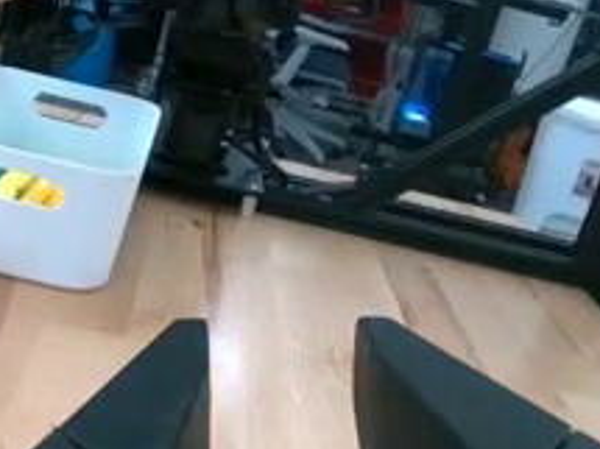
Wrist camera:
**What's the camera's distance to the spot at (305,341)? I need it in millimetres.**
564 millimetres.

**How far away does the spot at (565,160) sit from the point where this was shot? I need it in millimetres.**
3903 millimetres.

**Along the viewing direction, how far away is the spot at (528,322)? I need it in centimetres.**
70.5 centimetres.

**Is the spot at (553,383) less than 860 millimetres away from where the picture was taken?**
Yes.

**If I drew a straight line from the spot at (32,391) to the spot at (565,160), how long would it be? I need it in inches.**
145.7 inches.

